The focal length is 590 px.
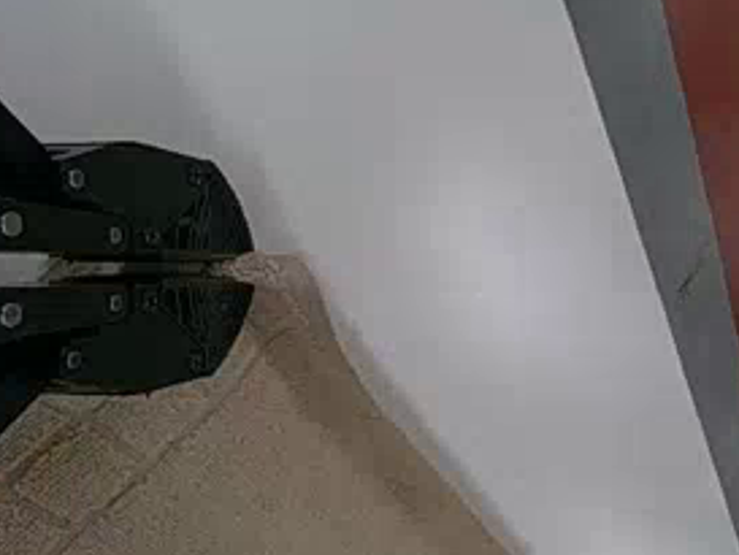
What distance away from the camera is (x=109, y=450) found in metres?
0.221

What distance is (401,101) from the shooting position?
0.278 metres

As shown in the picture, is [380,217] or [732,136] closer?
[380,217]

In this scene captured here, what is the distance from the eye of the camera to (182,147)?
0.740 feet

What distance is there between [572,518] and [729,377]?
8.241 feet

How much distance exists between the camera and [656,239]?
1.924m

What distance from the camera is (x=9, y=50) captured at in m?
0.194

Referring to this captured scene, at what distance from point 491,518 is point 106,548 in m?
0.211

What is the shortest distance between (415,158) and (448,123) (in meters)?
0.029

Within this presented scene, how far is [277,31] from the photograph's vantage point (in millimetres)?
241

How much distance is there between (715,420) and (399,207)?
8.677 ft

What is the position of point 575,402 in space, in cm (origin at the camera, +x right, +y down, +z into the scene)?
(13.9, 8.4, 38.2)

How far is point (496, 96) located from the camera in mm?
313

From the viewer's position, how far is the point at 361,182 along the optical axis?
270 mm

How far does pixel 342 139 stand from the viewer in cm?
26.3

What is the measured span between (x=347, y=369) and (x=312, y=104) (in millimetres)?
119

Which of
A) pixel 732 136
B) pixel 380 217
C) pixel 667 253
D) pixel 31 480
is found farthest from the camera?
pixel 732 136

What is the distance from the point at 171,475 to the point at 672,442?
413 mm

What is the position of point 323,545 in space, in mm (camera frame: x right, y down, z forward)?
(-20, 124, 278)

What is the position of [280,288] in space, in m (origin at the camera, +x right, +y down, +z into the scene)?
(-0.036, 0.004, 0.250)

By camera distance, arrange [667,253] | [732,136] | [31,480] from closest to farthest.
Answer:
1. [31,480]
2. [667,253]
3. [732,136]

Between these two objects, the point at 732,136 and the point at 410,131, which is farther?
the point at 732,136
